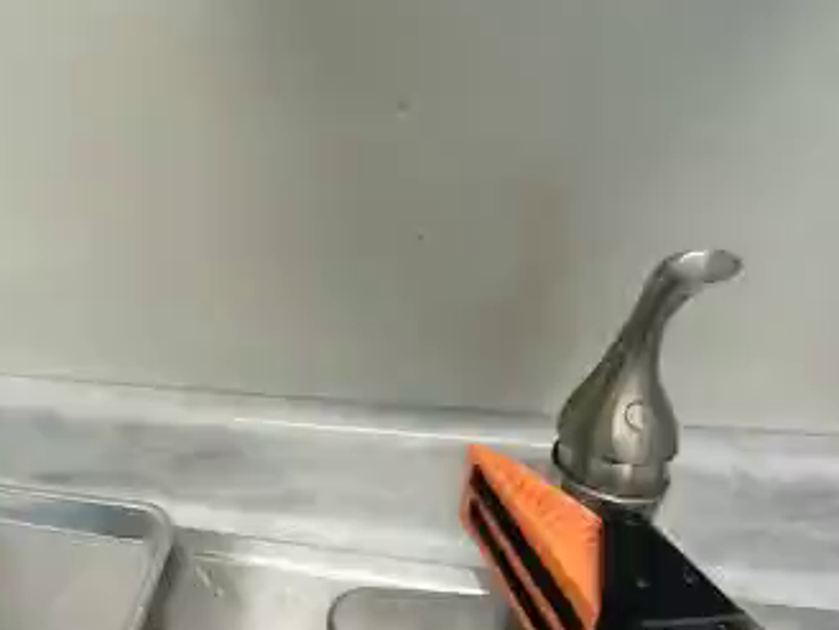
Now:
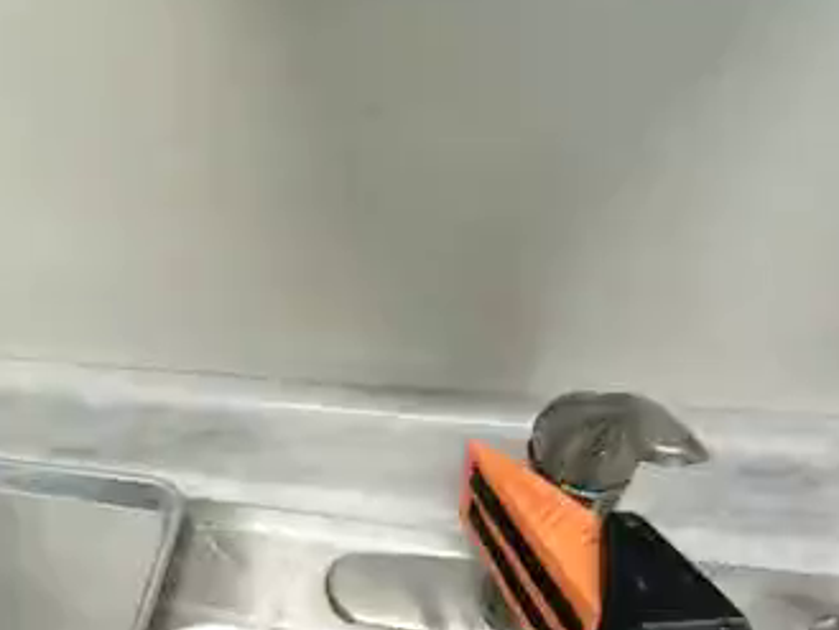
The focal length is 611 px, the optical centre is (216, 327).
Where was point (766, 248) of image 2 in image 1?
[796, 247]
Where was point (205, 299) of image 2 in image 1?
[202, 307]
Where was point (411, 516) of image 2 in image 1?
[423, 549]
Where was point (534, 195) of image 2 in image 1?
[549, 188]
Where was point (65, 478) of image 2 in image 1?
[46, 503]
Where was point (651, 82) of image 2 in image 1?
[670, 65]
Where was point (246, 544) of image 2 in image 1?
[241, 578]
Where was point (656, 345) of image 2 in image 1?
[682, 357]
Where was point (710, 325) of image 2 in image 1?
[739, 333]
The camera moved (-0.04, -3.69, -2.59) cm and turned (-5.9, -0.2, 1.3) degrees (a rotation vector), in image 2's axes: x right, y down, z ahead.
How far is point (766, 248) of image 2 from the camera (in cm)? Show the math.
In image 1: (796, 247)
Lens distortion: too large to triangulate
Depth by eye: about 32.9 cm
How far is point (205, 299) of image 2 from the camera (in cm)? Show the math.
In image 1: (202, 307)
Lens distortion: small
Corrected for the turn = (202, 307) rotated by (5.9, 0.2, -1.3) degrees = (203, 244)
Parallax in y = 244 - 299 = -55 px
Pixels from centre = 244 - 327 = -83 px
Depth = (focal length * move down - pixels from centre * move ahead) / parallax = (611 * (-3.69) - (-83) * (-2.59)) / (-55) = (-2254.59 - 214.97) / (-55) = -2469.56 / (-55) = 44.9 cm
